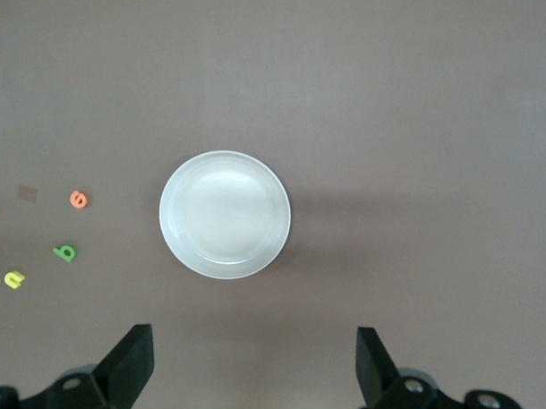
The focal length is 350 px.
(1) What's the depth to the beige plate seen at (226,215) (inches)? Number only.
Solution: 21.4
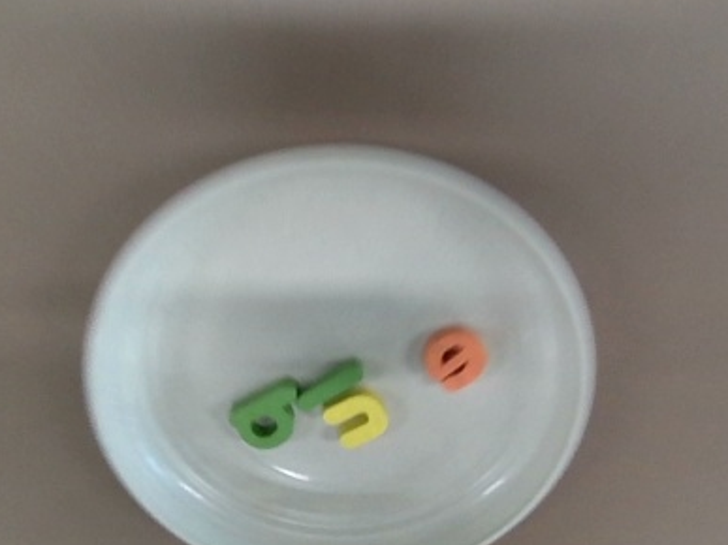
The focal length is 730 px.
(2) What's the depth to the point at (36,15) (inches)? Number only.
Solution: 10.2
